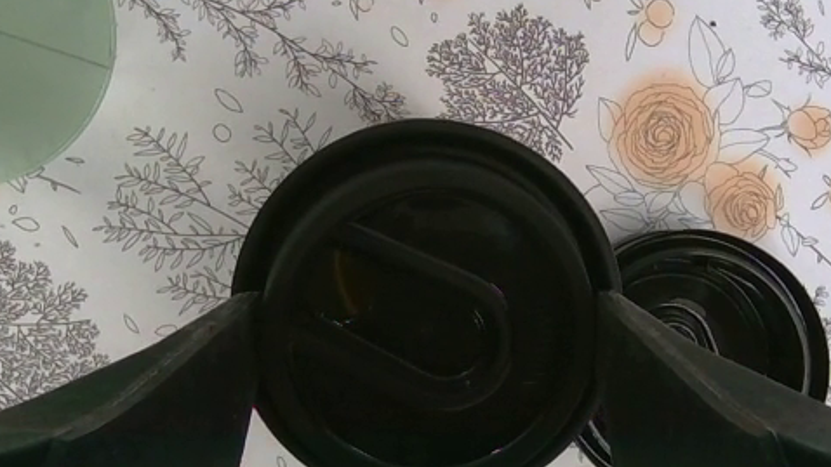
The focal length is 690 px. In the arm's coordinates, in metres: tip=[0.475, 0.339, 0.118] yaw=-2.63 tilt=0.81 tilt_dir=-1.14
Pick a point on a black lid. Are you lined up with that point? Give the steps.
Black lid: at (426, 264)
Where the gripper would land if lowered vertically: (426, 306)
Offset right in the picture ≈ -0.001 m
Offset up in the picture ≈ 0.011 m
Picture right, in the arm's axes = (cos(yaw), sin(yaw)) = (cos(-2.63), sin(-2.63)) = (-0.872, -0.490)
Picture up, in the arm's axes = (-sin(yaw), cos(yaw)) = (0.490, -0.872)
Move = offset right * picture right + offset up * picture up = -0.001 * (-0.872, -0.490) + 0.011 * (0.490, -0.872) = (0.006, -0.009) m
Target = tip + move = (0.475, 0.339) + (0.006, -0.009) = (0.481, 0.330) m
Length of the move = sqrt(0.006^2 + (-0.009)^2) = 0.011 m
Lined up (within 0.02 m)? 0.011 < 0.02, so yes
